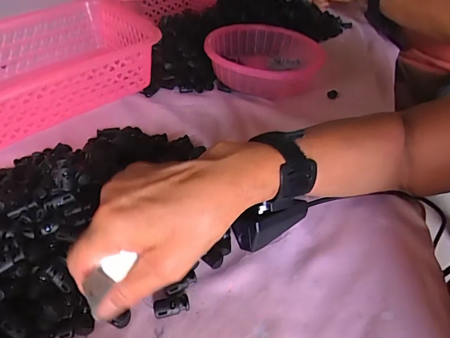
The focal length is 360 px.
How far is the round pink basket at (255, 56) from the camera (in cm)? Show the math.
Endpoints: (204, 42), (319, 69)
Physical size: about 17.7 cm
Apparent size = sqrt((319 - 204)^2 + (69 - 42)^2) = 118 px
Distance = focal length * physical size / apparent size = 360 * 17.7 / 118 = 54.0 cm
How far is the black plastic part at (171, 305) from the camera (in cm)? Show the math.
Endpoints: (153, 310), (189, 301)
Physical size: about 2.8 cm
Apparent size = sqrt((189 - 153)^2 + (310 - 301)^2) = 37 px
Distance = focal length * physical size / apparent size = 360 * 2.8 / 37 = 27.2 cm
